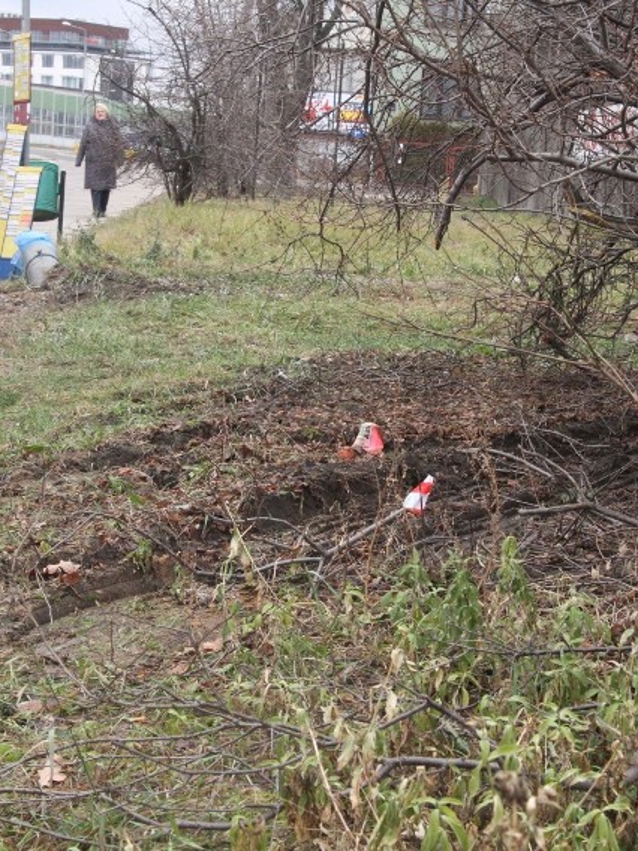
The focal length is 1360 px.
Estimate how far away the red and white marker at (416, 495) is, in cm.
511.3
